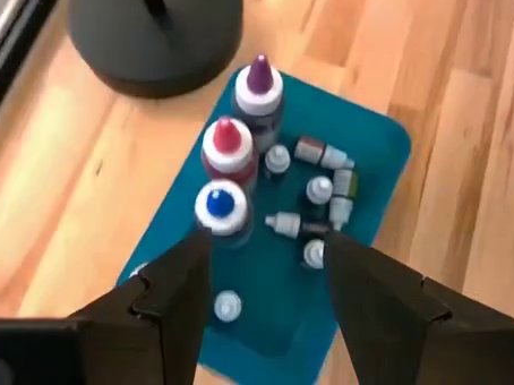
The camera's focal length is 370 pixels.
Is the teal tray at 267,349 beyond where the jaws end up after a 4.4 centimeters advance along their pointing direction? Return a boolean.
true
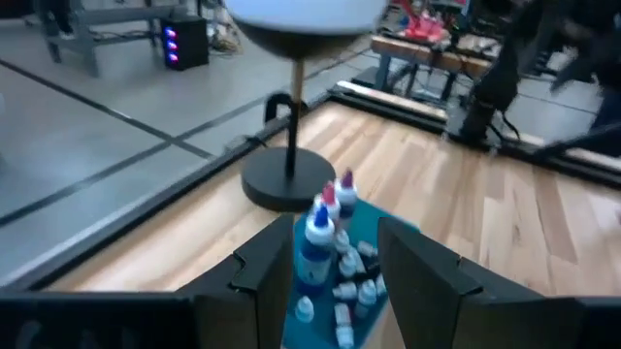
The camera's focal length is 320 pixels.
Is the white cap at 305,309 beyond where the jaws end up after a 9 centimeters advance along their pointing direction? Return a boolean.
true
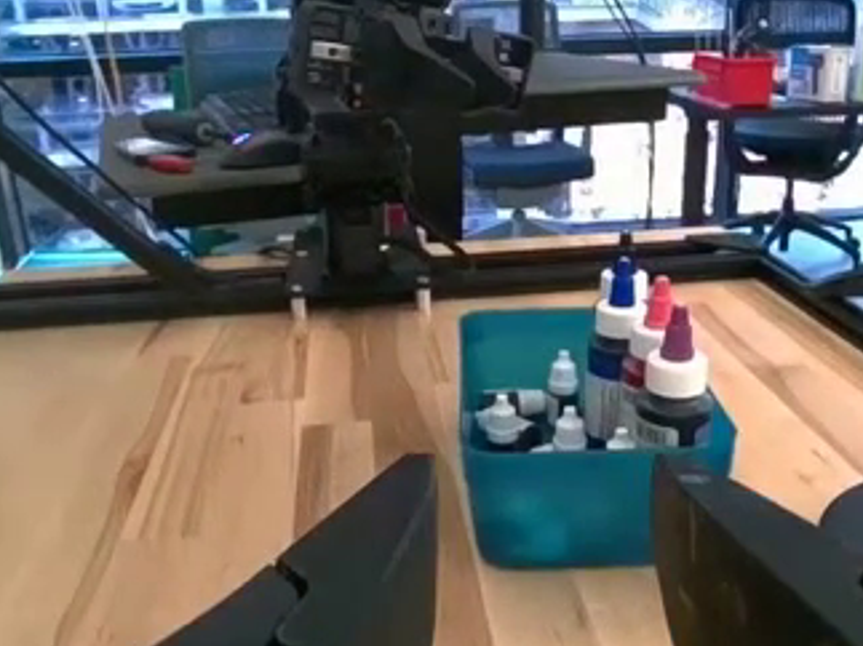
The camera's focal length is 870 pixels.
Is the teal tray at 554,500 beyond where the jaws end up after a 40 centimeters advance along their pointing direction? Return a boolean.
false
